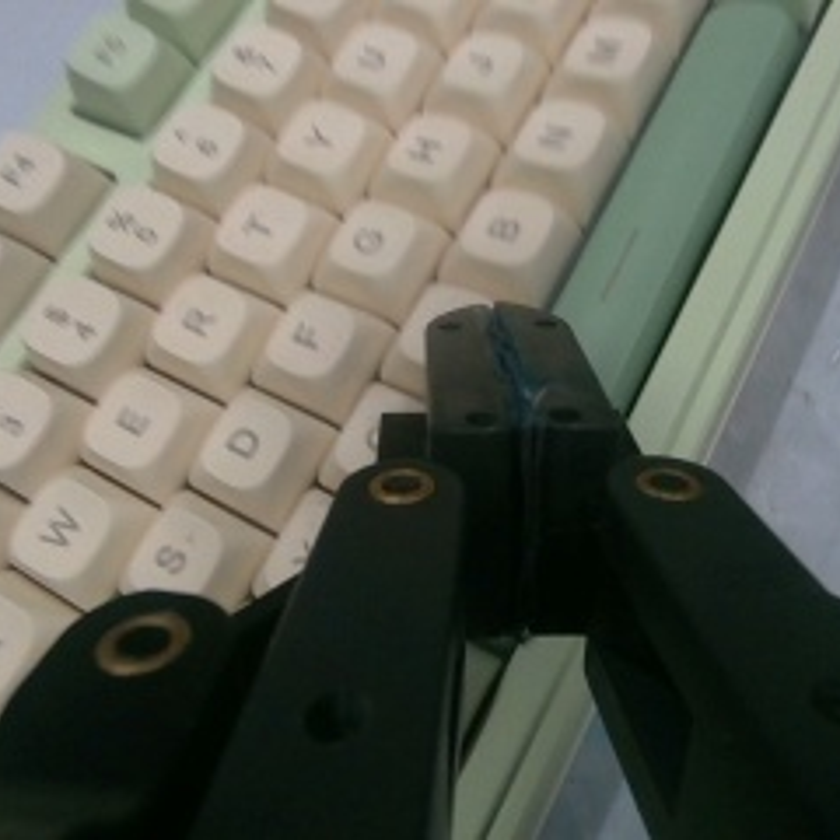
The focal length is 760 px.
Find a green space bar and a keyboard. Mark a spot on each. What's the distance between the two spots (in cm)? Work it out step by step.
Green space bar: at (659, 218), depth ≈ 11.5 cm
Keyboard: at (299, 173), depth ≈ 12.8 cm
Offset in the image plane ≈ 5.8 cm
Depth offset = 12.8 - 11.5 = 1.3 cm
Straight-line distance = √(offset in the image plane² + depth offset²) = √(5.8² + 1.3²) = 5.9 cm
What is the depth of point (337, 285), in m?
0.12
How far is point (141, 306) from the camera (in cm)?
12.5
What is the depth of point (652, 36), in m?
0.13
